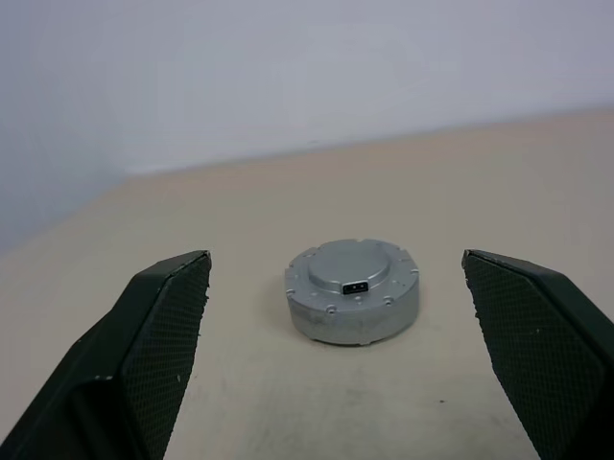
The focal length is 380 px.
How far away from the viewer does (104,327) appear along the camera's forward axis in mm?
63

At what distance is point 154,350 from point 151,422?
0.012 metres

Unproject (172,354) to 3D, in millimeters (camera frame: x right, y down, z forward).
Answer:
(-26, 24, 73)

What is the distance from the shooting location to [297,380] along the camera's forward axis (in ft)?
0.679

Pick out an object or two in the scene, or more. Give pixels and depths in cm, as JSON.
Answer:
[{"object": "closed lid", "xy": [353, 266], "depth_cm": 24.0}]

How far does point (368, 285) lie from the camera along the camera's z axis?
0.738 ft

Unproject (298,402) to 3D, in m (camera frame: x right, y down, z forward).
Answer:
(-0.004, 0.089, 0.194)

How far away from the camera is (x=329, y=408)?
0.617ft

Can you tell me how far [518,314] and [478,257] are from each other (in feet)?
0.071

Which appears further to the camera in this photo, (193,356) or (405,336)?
(405,336)

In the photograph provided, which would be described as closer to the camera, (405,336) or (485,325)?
(485,325)

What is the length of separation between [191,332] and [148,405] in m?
0.022

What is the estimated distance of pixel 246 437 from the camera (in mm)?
180

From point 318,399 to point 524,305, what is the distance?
0.144 meters

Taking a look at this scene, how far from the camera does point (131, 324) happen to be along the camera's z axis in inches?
2.51

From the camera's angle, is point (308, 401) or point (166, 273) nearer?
point (166, 273)

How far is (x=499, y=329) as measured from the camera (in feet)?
0.279

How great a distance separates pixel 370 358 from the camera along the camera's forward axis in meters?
0.213
